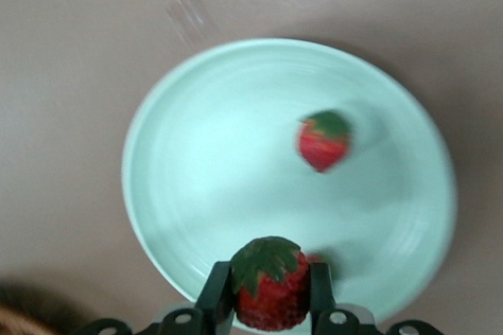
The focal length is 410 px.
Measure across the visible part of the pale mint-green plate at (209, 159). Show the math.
Real size: about 19.5 cm
Edge pixels: (123, 156), (455, 194)
Apparent size = sqrt((455 - 123)^2 + (194 - 156)^2) = 334 px
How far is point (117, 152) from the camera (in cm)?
27.9
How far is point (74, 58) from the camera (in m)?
0.26
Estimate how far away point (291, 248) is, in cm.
15.1
